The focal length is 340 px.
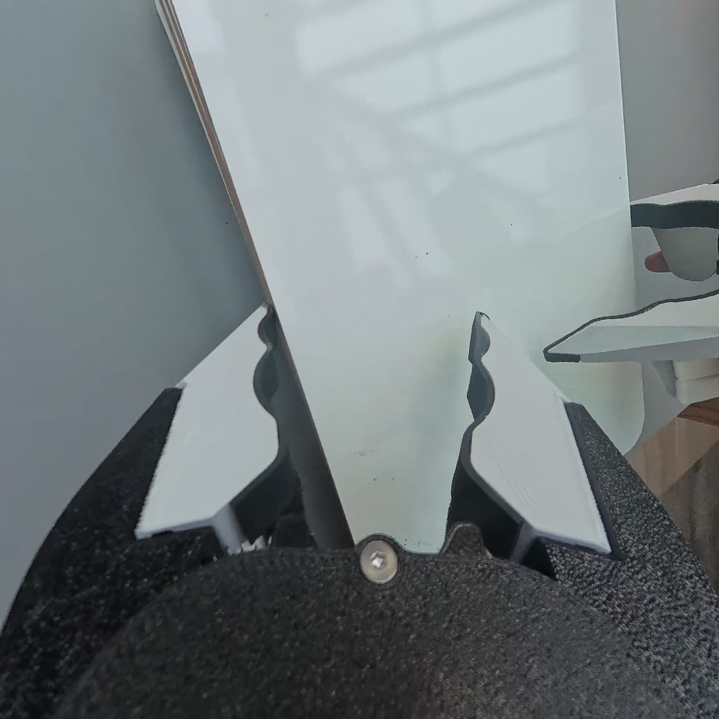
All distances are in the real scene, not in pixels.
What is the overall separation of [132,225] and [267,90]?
0.242ft

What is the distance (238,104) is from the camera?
0.108 m

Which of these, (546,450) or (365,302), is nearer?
(546,450)

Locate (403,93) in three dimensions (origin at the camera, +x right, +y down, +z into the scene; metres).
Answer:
(0.018, -0.109, 0.131)

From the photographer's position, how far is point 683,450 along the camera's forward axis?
197.4 centimetres

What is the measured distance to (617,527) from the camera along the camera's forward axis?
6.0 centimetres

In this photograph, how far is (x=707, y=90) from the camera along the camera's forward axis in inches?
11.50

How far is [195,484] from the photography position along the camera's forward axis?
0.227ft

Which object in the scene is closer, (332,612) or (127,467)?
(332,612)

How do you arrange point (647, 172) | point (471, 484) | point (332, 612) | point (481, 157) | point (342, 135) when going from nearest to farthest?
point (332, 612) → point (471, 484) → point (342, 135) → point (481, 157) → point (647, 172)

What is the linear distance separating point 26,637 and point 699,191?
1.010ft

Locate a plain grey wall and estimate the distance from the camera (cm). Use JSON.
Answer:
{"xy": [81, 205], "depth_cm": 12.7}

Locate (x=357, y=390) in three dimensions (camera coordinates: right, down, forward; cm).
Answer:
(-0.1, 1.3, 14.1)

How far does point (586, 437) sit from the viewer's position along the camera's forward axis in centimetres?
7.7

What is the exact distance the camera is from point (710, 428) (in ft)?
6.917

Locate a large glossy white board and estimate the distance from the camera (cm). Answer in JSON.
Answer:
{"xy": [405, 162], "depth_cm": 13.6}

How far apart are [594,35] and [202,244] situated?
234 millimetres

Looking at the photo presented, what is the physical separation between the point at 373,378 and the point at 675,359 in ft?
0.460

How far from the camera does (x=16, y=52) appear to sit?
0.114 meters
